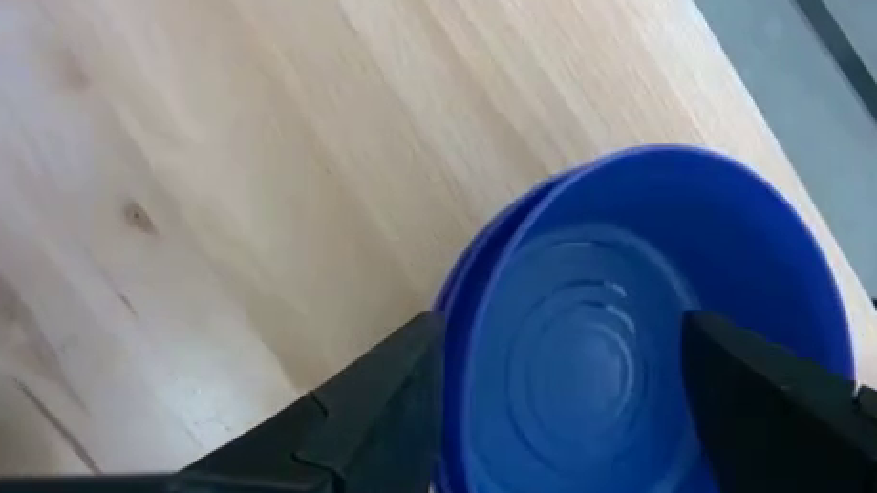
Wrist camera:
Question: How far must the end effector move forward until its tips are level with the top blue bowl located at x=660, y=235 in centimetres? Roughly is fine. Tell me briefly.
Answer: 8 cm more.

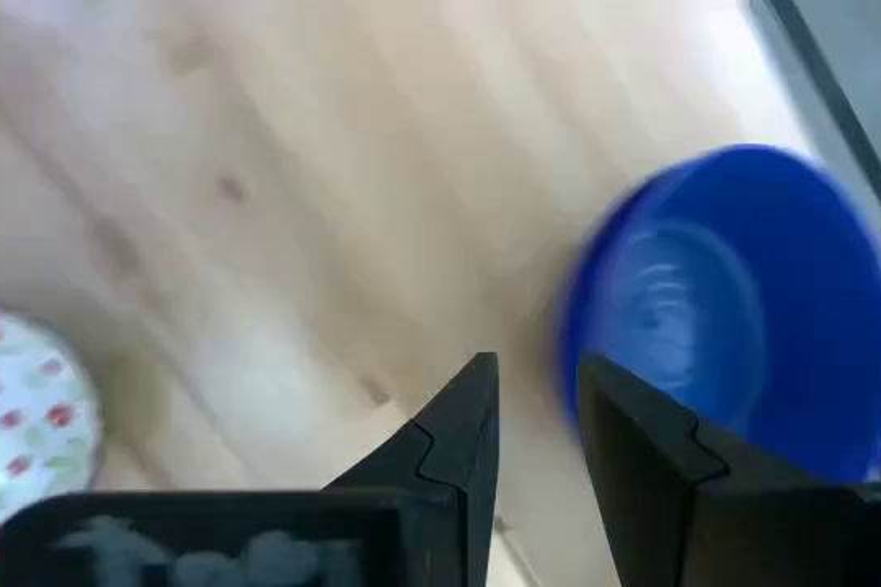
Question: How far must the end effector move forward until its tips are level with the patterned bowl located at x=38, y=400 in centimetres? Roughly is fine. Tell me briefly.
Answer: 14 cm more.

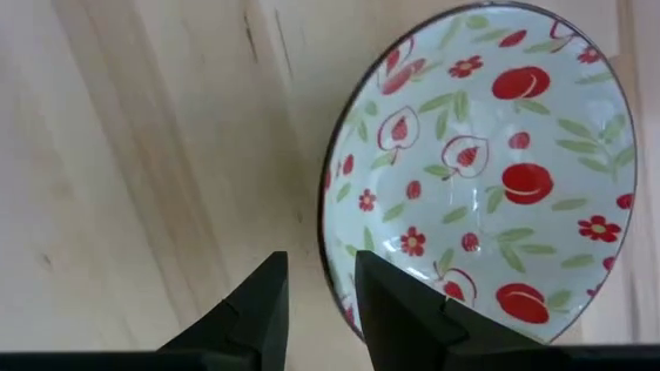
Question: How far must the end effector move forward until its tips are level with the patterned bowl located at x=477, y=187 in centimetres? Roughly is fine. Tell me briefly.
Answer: 6 cm more.

